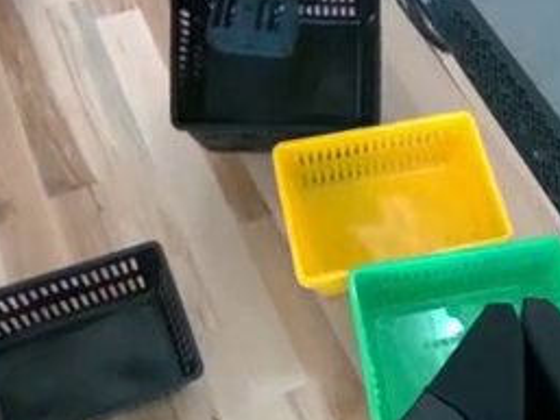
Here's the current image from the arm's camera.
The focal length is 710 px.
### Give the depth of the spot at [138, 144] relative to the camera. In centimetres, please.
approx. 67.2 centimetres

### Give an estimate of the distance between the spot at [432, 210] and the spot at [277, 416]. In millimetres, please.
approx. 202 millimetres

